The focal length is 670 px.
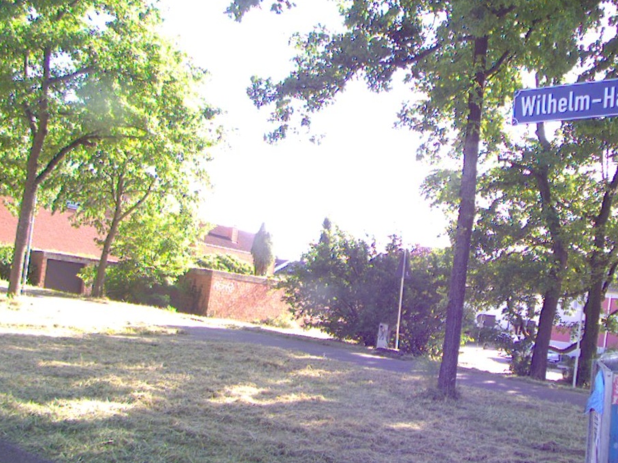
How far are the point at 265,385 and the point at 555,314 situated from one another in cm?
1470

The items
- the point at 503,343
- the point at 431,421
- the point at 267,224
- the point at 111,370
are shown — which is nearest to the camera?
the point at 431,421

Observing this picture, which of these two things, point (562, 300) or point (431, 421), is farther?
point (562, 300)

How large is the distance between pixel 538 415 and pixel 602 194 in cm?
1701

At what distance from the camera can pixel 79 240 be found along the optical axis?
49.1m

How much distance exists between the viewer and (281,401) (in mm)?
8187

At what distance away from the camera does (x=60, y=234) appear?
4805 cm

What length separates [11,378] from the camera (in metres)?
7.83

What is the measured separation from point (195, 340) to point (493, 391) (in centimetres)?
776

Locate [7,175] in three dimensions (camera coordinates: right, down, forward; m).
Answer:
(-9.00, -1.55, 22.00)

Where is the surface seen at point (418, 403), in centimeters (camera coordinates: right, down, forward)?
(155, 236, 928)

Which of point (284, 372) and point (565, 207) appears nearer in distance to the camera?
point (284, 372)

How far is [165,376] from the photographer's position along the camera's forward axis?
9059mm

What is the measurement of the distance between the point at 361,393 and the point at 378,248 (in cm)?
1459

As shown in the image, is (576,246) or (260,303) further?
(260,303)

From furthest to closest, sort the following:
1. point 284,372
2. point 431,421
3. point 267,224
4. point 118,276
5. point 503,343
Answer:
point 267,224 → point 118,276 → point 503,343 → point 284,372 → point 431,421

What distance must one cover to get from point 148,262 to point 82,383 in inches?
1014

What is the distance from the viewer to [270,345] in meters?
18.0

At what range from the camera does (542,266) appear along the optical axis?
21.1 m

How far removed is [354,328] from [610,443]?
48.7ft

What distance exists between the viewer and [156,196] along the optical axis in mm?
31063

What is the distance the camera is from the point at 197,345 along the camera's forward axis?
14.7 meters

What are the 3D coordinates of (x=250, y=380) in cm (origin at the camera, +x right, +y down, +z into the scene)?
(-84, 211, 987)
